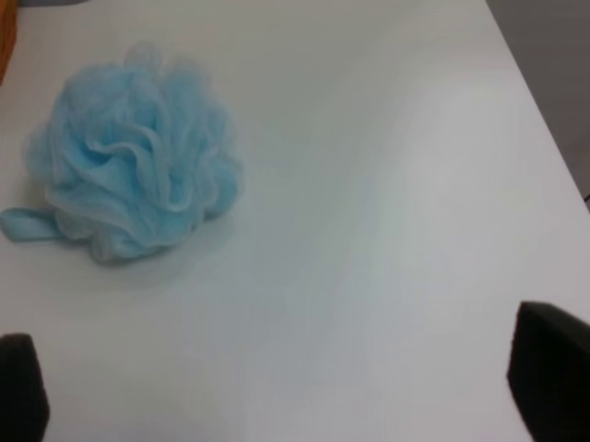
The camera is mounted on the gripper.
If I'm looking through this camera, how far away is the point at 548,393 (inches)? It's 3.5 inches away.
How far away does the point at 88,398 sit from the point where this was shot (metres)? Somewhere near 0.109 metres.
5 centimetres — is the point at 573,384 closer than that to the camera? no
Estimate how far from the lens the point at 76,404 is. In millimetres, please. 104 millimetres from the camera.
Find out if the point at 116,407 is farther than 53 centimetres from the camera no
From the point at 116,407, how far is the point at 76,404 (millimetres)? Roughly 163 millimetres in a straight line.
